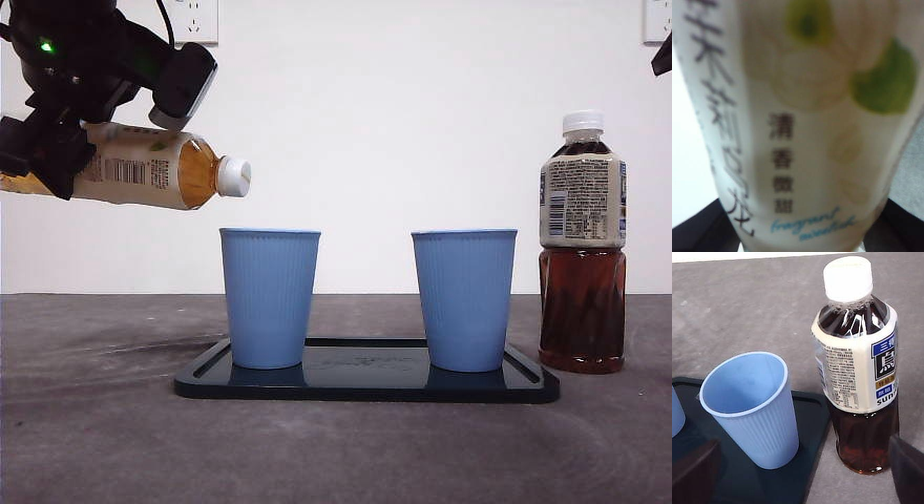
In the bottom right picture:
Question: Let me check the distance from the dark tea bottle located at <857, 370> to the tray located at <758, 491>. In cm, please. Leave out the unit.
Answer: 17.8

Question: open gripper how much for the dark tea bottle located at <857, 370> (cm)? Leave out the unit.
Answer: 5.6

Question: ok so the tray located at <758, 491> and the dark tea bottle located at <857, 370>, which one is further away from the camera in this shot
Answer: tray

